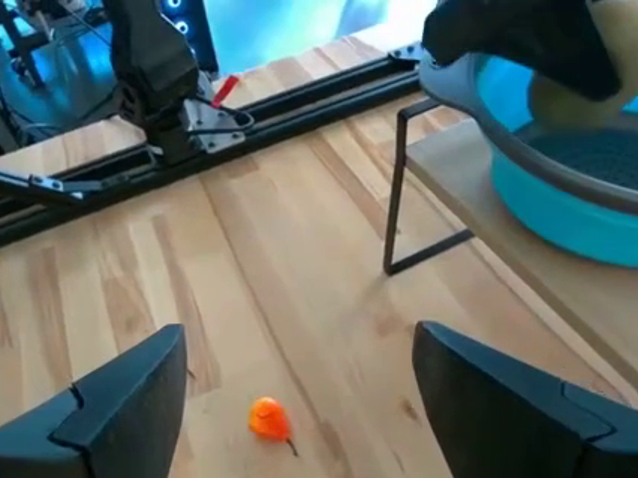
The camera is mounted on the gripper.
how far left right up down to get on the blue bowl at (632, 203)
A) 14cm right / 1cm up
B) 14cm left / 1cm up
A
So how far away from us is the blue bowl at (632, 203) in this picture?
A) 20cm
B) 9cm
A
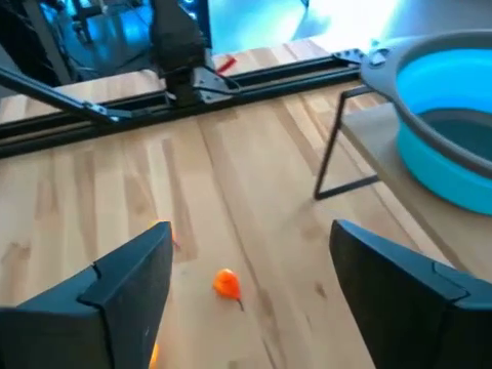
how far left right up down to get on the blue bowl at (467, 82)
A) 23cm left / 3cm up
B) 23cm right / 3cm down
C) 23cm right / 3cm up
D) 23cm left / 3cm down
C
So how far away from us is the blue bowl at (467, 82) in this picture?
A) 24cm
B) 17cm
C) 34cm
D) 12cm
C
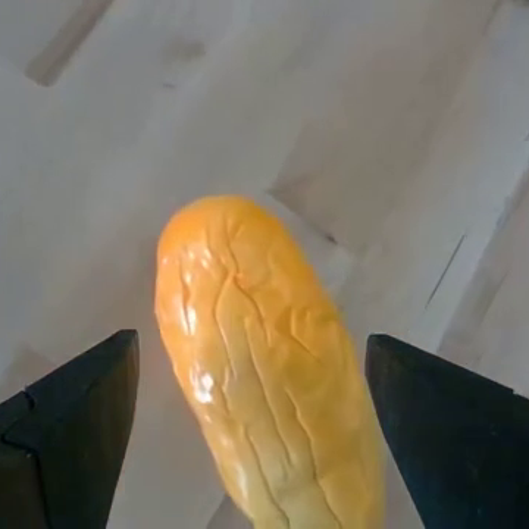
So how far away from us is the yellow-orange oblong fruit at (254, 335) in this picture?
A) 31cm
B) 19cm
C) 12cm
C
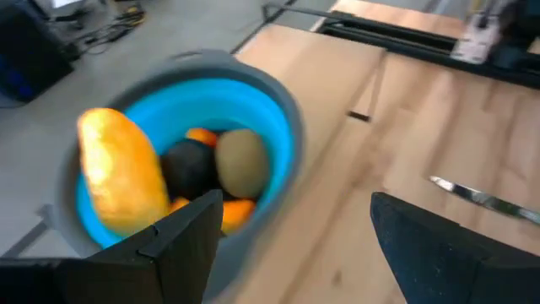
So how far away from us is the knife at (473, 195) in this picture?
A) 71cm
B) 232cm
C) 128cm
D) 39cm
D
